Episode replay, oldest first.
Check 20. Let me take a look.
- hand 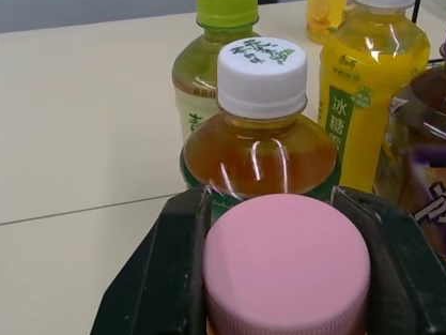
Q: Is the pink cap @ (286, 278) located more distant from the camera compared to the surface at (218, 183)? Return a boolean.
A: False
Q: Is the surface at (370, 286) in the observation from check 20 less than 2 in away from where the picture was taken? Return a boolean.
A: False
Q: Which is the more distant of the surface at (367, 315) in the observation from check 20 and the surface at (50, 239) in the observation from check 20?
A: surface at (50, 239) in the observation from check 20
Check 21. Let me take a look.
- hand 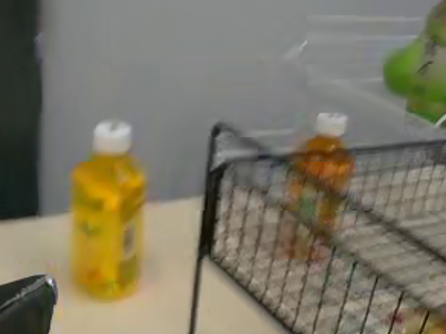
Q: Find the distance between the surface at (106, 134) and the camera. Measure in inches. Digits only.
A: 19.3
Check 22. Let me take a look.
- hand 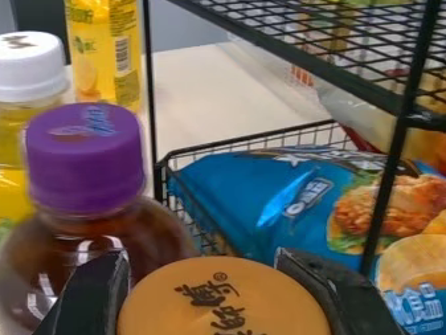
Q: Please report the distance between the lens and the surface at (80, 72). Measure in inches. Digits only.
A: 18.2
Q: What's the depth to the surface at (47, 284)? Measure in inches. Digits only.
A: 4.9
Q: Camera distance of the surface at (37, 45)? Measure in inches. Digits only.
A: 6.9
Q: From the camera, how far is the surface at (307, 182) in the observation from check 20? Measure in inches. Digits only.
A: 5.5
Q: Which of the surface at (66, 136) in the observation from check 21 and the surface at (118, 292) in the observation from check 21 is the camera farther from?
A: surface at (66, 136) in the observation from check 21
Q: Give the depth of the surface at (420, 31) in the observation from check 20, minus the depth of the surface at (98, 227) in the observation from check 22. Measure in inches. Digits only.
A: 3.8
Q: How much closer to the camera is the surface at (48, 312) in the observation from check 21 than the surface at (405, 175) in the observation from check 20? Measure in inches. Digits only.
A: 3.5
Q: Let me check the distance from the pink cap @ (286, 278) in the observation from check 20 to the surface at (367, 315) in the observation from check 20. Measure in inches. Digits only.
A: 0.6
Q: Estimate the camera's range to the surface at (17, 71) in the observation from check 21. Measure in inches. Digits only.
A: 28.1
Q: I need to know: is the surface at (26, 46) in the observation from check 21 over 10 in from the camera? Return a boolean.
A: True
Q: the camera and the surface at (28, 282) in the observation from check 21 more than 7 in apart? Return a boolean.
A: False
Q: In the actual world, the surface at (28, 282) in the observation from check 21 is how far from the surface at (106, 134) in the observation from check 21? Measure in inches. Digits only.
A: 16.0
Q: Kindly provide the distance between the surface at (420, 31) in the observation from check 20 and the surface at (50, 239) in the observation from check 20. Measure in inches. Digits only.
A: 10.3
